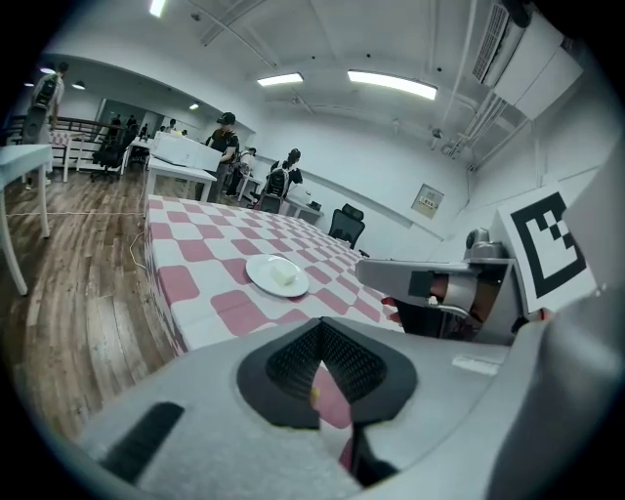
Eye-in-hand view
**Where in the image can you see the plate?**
(262, 276)

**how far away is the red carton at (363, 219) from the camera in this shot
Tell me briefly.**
There isn't a red carton in this view.

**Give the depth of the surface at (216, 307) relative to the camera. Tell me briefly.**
From where the picture was taken, the surface at (216, 307) is about 0.19 m away.

